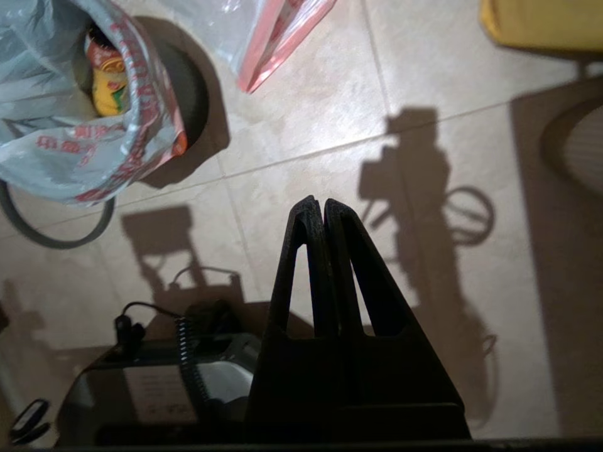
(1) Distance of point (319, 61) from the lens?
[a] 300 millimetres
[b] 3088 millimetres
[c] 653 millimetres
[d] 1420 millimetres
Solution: [c] 653 millimetres
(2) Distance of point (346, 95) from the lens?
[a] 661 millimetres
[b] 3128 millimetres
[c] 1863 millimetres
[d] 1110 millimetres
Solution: [a] 661 millimetres
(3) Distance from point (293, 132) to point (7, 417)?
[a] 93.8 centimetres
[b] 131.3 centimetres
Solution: [a] 93.8 centimetres
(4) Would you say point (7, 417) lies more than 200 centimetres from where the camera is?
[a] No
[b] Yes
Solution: [a] No
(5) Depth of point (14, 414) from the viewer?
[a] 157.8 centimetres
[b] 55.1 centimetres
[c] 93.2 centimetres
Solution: [c] 93.2 centimetres
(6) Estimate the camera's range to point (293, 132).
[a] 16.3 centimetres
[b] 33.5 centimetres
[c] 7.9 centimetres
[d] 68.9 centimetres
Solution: [d] 68.9 centimetres
